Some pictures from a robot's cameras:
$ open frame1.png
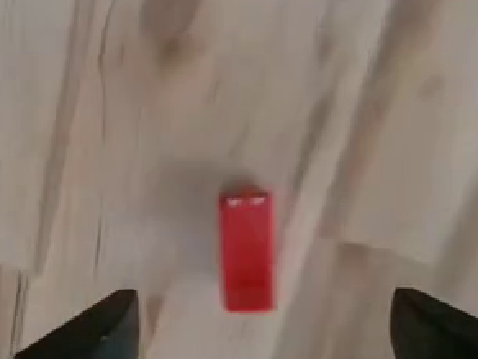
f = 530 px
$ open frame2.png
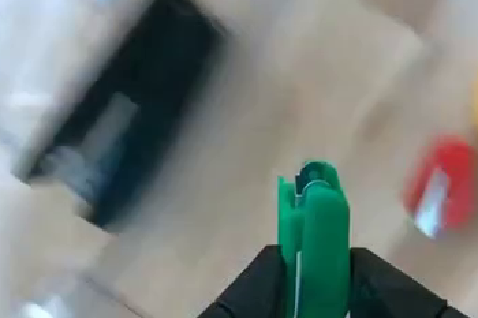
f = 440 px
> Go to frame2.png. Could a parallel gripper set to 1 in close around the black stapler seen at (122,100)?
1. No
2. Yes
1.
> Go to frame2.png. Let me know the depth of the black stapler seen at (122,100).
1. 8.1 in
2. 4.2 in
1.
